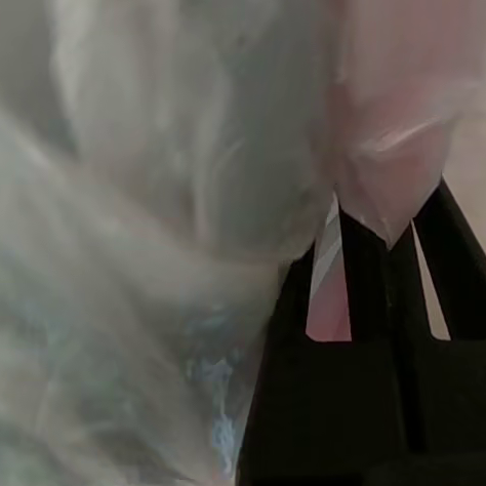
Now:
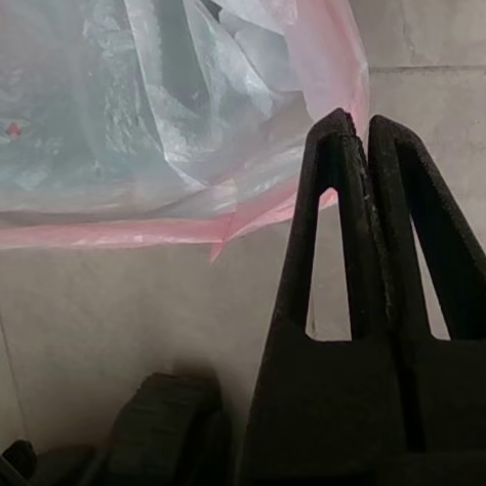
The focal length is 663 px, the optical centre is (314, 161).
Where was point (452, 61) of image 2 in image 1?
out of view
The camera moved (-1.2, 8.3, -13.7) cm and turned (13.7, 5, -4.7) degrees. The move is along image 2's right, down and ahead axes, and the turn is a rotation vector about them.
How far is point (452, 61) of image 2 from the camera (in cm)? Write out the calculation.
In image 1: out of view, so can't triangulate
Estimated depth ≈ 47.8 cm
